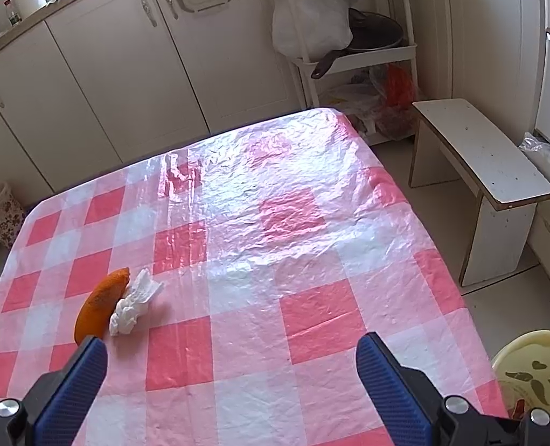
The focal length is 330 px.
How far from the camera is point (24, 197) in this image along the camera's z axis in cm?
117.1

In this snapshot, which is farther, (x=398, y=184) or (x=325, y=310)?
(x=398, y=184)

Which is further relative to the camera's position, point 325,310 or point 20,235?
point 20,235

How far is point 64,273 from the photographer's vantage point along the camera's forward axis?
31.9cm

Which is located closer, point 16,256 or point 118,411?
point 118,411

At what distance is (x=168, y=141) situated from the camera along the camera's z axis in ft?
3.880

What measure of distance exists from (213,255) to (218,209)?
0.198 ft

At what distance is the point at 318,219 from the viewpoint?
0.971ft

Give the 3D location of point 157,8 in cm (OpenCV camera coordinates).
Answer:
(-33.9, -68.8, 83.7)

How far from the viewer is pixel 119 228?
1.155 feet

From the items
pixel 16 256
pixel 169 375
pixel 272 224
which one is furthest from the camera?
pixel 16 256

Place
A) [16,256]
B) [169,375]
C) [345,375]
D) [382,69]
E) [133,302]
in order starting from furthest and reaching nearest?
[382,69] > [16,256] > [133,302] > [169,375] > [345,375]

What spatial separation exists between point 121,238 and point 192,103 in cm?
88.2

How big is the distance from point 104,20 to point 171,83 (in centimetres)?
33.2

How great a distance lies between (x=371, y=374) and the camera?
0.098 meters

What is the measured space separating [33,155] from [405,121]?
4.557ft

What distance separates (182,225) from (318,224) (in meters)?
0.138

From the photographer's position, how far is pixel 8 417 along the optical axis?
0.050 meters

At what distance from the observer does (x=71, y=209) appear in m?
0.408

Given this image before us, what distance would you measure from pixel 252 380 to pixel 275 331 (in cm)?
4.0

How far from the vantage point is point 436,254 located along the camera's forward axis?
24.2 centimetres

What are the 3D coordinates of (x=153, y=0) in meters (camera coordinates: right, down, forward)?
(-0.347, -0.708, 0.813)

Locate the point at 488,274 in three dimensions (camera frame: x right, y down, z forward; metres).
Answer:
(0.490, 0.103, 0.636)
